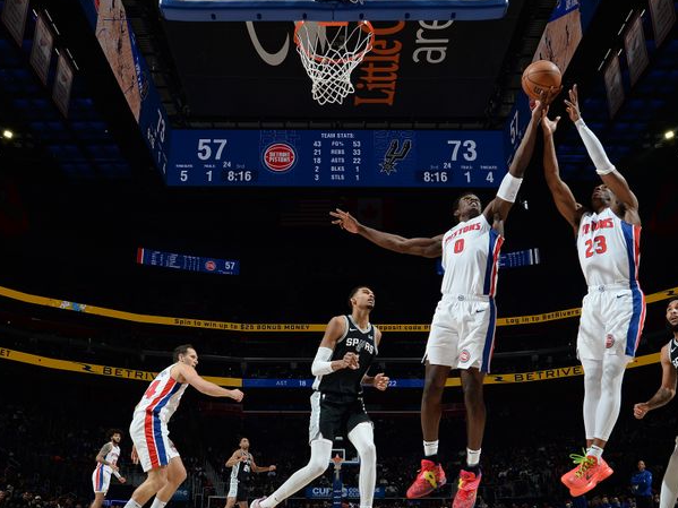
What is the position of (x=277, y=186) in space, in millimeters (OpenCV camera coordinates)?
(-1185, -1311, 14152)

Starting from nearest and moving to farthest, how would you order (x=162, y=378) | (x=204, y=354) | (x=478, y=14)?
(x=478, y=14) < (x=162, y=378) < (x=204, y=354)

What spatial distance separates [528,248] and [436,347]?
24.0 metres

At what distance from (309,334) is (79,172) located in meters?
15.2

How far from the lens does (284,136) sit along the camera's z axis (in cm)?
1483

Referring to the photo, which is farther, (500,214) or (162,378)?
(162,378)

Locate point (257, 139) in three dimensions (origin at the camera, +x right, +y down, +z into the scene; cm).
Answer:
(-165, -231, 1478)

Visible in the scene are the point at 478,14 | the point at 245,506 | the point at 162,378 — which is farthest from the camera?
the point at 245,506

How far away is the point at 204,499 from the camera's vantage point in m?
24.3

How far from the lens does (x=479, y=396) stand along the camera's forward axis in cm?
579

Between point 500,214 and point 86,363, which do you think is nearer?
point 500,214

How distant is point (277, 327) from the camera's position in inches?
1176

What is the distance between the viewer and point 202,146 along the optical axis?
48.5ft

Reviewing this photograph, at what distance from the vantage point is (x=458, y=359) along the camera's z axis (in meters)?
5.79

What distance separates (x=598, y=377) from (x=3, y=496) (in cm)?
1556

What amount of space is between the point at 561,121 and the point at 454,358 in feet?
34.6

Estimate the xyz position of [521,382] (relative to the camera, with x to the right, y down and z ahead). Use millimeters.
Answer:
(6978, 4953, 28258)

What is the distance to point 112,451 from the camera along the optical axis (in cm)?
1249

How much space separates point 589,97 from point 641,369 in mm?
14587

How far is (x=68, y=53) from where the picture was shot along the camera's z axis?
529 inches

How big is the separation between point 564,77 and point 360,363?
29.1 feet

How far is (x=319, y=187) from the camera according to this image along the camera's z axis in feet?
47.9
